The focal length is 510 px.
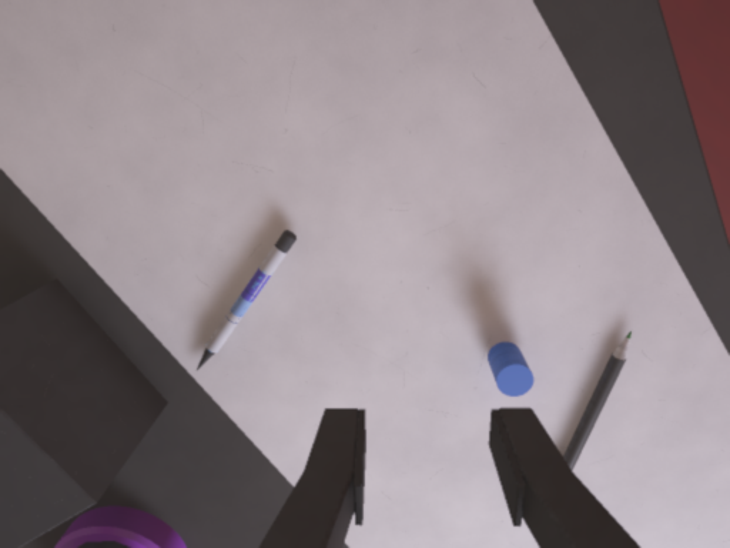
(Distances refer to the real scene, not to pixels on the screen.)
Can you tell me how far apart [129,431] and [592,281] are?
26.6 cm

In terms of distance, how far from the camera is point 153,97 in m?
0.256

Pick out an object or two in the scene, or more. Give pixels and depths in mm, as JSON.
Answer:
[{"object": "pen", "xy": [248, 294], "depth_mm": 281}, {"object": "cylinder", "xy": [509, 368], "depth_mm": 269}]

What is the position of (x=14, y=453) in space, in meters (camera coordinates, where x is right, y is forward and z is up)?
(-0.158, 0.230, -0.081)

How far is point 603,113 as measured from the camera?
0.250 meters

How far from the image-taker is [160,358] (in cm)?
30.7

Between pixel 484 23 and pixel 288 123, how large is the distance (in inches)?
4.13

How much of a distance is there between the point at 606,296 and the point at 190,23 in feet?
0.844

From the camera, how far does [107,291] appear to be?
0.293m

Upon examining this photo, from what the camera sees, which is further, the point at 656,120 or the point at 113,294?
the point at 113,294

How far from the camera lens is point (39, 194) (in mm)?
276

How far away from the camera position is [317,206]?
10.67 inches

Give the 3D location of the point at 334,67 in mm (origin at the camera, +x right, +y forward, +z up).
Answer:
(-15, 248, 101)

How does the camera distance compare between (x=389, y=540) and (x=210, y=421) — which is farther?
(x=389, y=540)

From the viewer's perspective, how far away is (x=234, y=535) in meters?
0.351

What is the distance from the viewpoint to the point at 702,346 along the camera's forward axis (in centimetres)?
28.8

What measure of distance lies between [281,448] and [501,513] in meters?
0.150

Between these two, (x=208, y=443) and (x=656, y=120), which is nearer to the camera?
(x=656, y=120)
